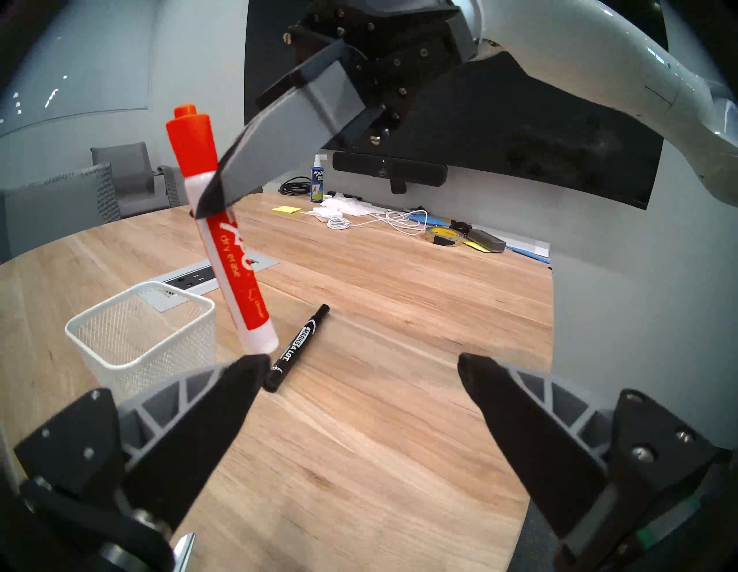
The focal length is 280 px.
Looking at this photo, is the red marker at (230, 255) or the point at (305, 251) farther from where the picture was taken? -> The point at (305, 251).
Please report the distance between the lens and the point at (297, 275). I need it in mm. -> 532mm.
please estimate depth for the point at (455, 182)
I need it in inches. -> 41.5in.
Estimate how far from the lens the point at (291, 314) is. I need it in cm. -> 41.3cm.
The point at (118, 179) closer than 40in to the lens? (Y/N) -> N.
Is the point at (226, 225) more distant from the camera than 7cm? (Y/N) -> Y.
